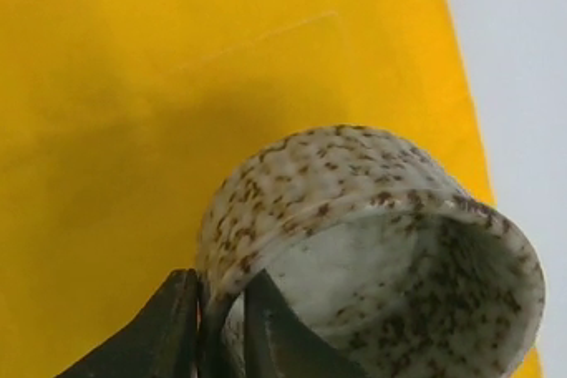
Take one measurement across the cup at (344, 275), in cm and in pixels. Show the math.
True size ≈ 6.4 cm
Edges: (205, 295), (533, 248)
Apparent size = √((533 − 205)² + (295 − 248)²) = 331 px
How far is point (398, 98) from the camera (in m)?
0.200
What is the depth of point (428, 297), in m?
0.162
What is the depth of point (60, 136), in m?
0.149
